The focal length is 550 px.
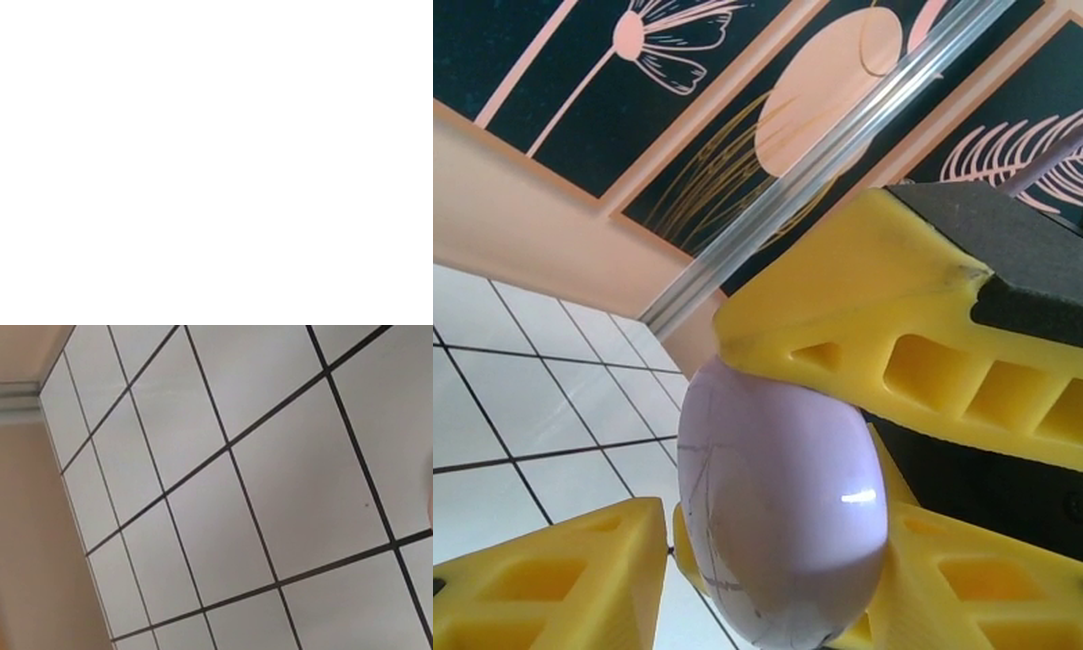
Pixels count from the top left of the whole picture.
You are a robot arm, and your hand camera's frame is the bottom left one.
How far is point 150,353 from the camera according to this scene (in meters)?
0.44

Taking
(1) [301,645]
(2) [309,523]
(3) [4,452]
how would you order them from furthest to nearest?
1. (3) [4,452]
2. (1) [301,645]
3. (2) [309,523]

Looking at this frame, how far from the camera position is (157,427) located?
1.482 ft

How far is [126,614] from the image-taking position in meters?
0.56

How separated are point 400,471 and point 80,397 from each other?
0.38m

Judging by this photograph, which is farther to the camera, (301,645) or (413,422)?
(301,645)

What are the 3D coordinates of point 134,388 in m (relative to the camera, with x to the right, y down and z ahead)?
(-0.069, -0.084, 0.471)

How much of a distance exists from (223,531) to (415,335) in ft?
0.64

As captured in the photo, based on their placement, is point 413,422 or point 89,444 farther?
point 89,444

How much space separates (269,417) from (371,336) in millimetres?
86

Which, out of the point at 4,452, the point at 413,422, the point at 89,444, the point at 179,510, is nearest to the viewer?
the point at 413,422

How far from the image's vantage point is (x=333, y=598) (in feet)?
1.05

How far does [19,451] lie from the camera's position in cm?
69.3

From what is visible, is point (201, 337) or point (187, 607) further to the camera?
point (187, 607)

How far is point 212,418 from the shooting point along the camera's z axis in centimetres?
38.9

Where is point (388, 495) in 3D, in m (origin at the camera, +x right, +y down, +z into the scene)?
(0.088, 0.004, 0.280)

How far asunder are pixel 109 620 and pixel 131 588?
0.266 ft

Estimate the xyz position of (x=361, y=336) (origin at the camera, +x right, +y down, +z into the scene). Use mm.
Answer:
(73, -76, 280)

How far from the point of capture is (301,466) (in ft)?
1.07

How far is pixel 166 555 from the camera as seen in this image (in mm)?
472

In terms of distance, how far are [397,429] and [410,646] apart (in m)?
0.11

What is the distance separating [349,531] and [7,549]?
470 millimetres

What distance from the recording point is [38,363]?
0.66m
